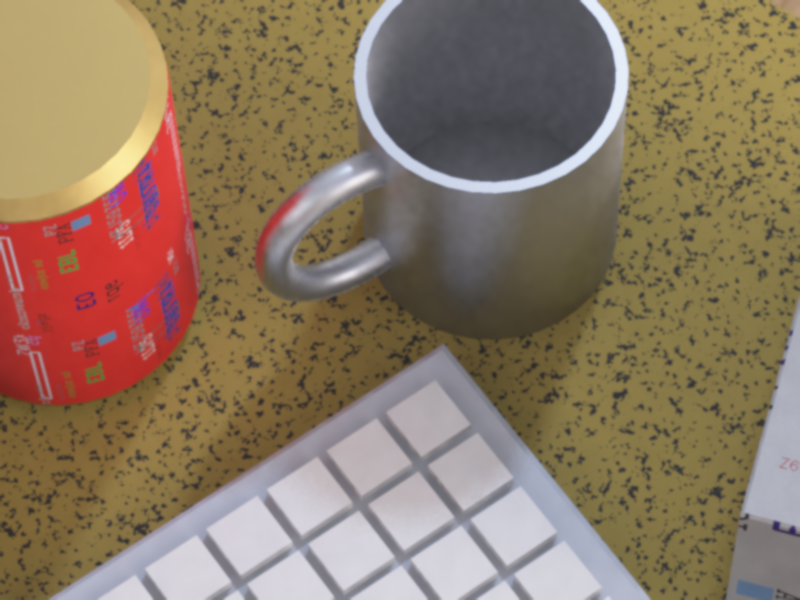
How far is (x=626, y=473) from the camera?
87.4cm

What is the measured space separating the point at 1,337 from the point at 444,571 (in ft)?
0.425

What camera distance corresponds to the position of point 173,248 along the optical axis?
2.794ft

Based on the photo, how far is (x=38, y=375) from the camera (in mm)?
867

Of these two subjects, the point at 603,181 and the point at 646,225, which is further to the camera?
the point at 646,225

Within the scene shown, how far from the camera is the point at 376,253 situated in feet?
2.885

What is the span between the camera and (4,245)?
0.803 m

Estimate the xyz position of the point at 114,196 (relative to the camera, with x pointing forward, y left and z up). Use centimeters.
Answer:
(80.0, 6.9, 2.5)

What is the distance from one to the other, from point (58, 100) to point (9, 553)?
0.134 metres

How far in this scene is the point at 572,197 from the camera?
838 millimetres

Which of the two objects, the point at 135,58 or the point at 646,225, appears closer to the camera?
the point at 135,58

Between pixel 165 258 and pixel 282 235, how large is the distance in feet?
0.107

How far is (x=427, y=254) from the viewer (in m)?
0.860

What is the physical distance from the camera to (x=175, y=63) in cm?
93.7

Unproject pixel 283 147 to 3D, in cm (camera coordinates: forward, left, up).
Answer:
(92.3, 3.3, 4.3)

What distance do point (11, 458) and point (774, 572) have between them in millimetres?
210

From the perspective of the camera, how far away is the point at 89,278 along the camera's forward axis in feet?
2.708

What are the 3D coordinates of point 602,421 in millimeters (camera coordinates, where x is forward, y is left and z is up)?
(881, -54, -33)

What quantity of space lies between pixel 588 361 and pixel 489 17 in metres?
0.097

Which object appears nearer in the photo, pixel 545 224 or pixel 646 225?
pixel 545 224

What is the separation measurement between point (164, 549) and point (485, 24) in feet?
0.536
